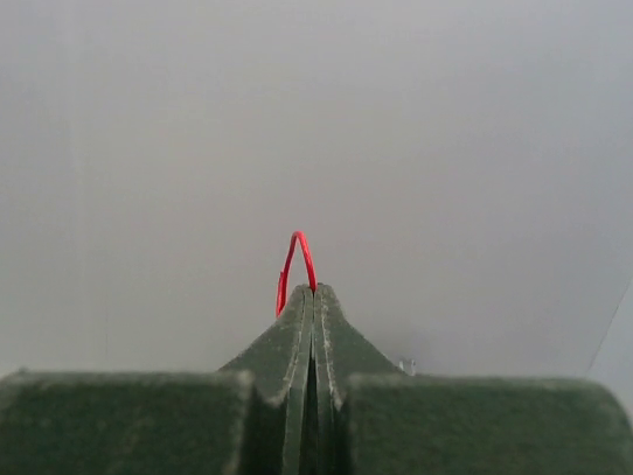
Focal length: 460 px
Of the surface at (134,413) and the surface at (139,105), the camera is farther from the surface at (139,105).
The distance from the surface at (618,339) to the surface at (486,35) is 48.4 centimeters.
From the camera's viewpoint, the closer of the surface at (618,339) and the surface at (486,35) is the surface at (486,35).
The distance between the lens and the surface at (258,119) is 59.6 centimeters.
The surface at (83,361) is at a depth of 75.3 centimeters.
